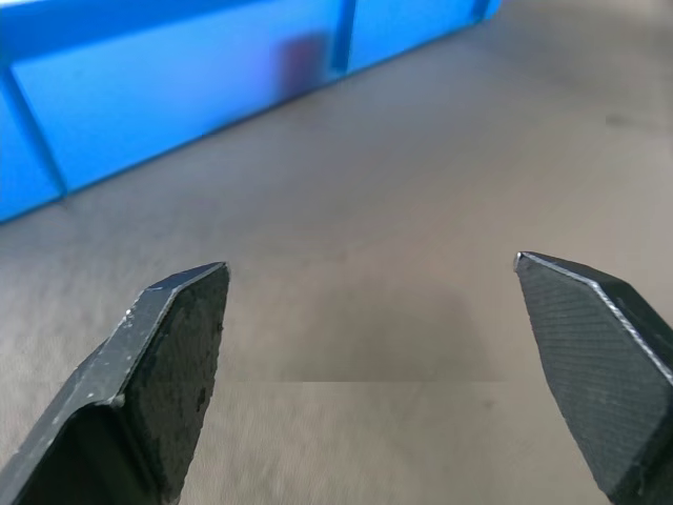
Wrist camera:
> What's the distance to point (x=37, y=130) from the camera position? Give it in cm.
The camera is 12.1 cm from point (x=37, y=130).
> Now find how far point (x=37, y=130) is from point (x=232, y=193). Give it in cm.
The distance is about 6.1 cm.
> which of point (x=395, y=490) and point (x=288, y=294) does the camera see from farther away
Point (x=288, y=294) is the farther one.
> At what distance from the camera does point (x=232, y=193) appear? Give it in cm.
It's roughly 15.0 cm from the lens.
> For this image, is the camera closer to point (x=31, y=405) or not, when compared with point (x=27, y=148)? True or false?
true
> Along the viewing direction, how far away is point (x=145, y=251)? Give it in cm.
The camera is 13.0 cm from point (x=145, y=251).
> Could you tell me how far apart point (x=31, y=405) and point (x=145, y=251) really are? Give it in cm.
They're about 5.1 cm apart.
